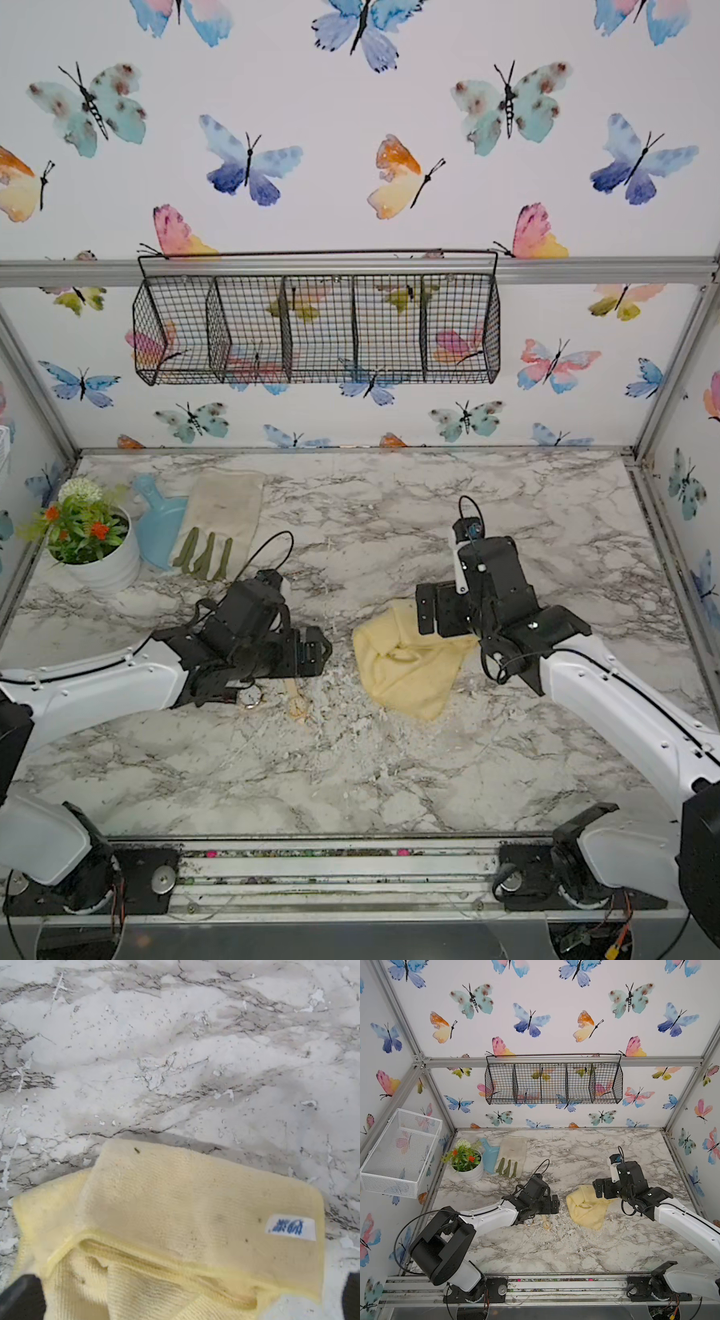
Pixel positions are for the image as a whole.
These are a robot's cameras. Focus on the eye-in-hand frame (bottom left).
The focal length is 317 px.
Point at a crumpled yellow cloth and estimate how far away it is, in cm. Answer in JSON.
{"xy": [169, 1249], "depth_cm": 18.4}
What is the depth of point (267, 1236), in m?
0.186
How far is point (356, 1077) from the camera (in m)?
0.241
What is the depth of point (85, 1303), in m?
0.204
